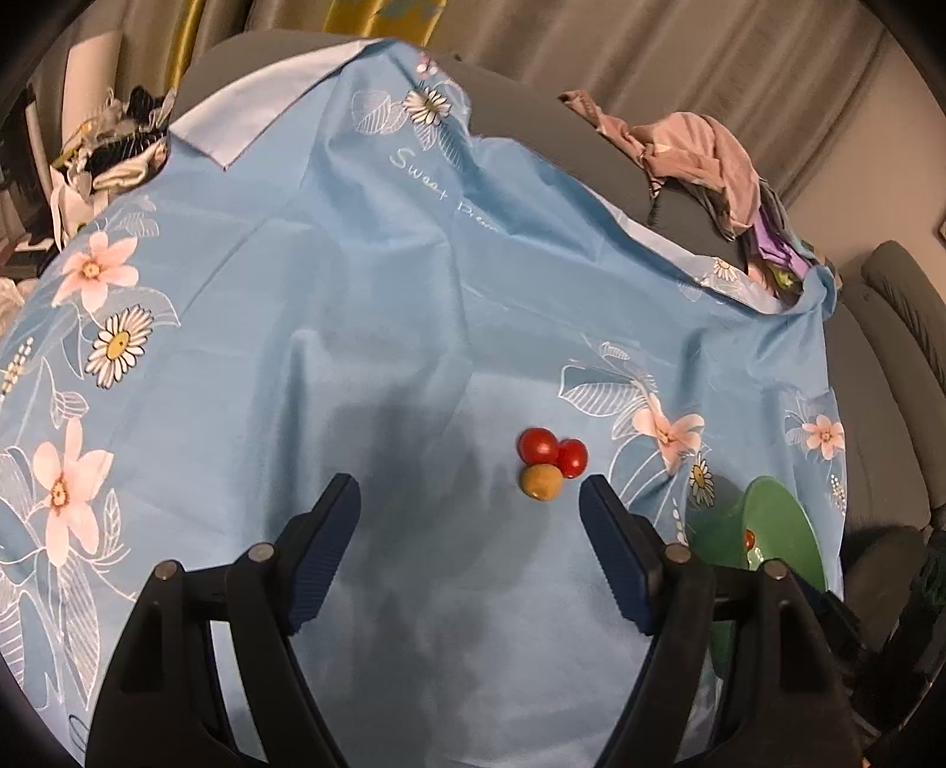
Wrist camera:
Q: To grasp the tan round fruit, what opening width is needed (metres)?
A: Close to 0.030 meters.
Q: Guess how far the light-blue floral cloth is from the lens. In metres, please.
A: Close to 0.235 meters.
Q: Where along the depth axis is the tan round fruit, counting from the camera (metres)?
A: Somewhere near 0.231 meters.
